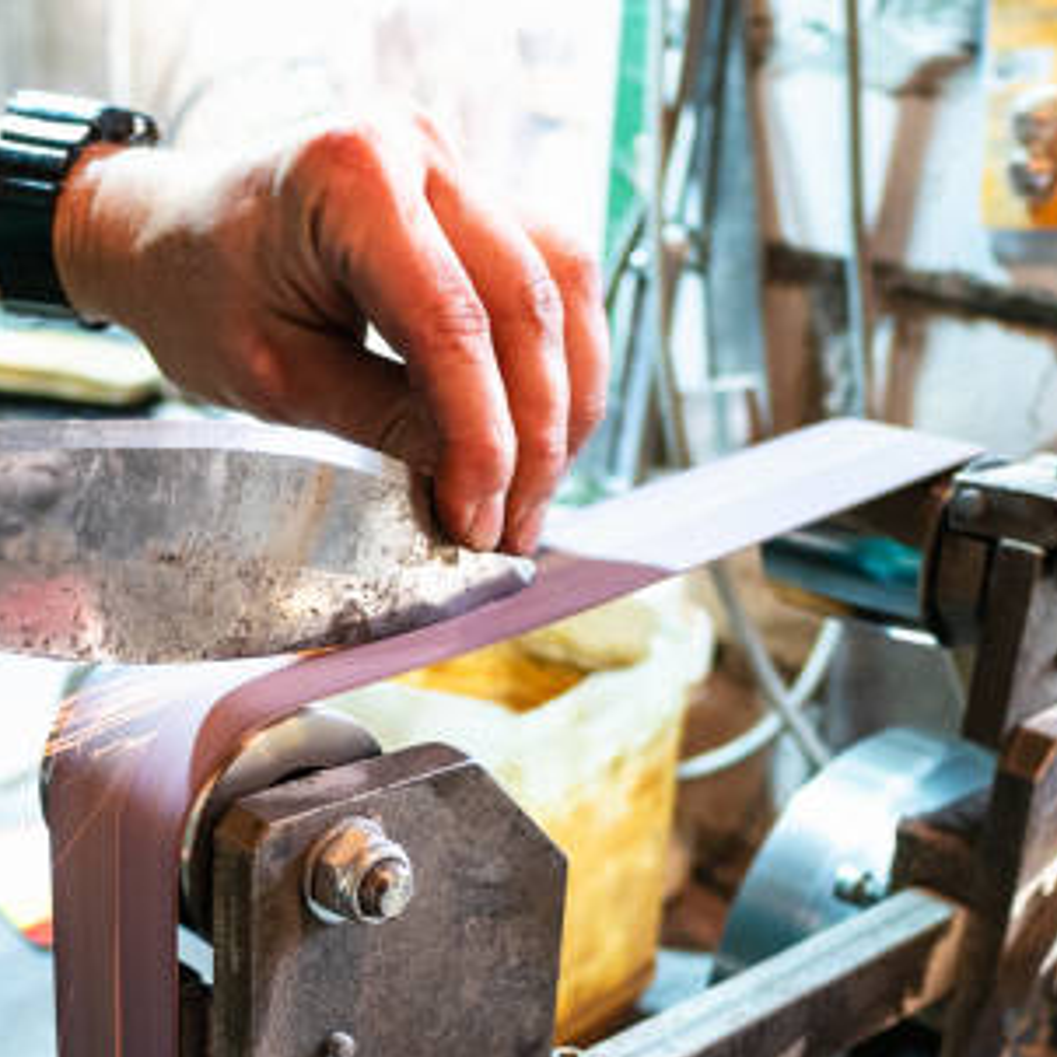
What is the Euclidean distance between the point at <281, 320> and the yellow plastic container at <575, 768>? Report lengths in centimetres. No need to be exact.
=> 25
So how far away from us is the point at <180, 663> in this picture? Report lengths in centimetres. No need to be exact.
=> 60
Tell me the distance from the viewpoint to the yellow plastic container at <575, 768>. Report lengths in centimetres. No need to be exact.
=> 88
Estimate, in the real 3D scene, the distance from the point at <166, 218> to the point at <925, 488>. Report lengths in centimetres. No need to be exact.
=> 28
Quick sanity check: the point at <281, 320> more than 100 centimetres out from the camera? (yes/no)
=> No.
